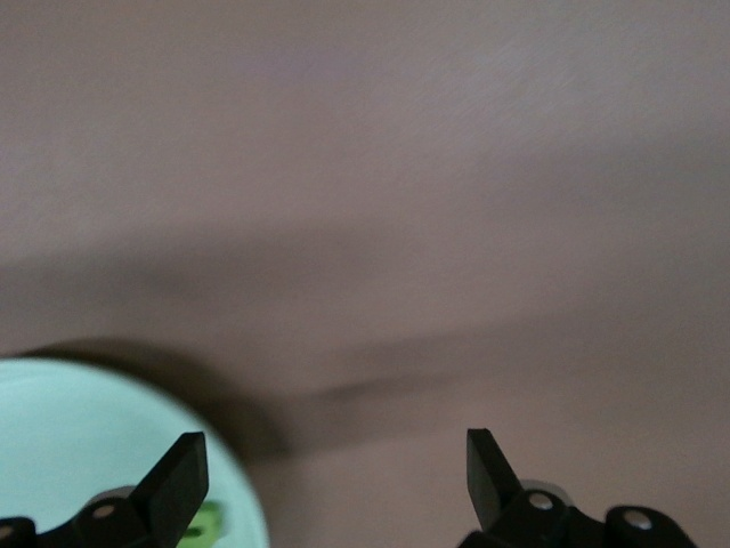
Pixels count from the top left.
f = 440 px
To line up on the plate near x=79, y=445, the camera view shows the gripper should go down.
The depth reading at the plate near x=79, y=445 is 8 inches.
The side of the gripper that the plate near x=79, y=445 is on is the left.
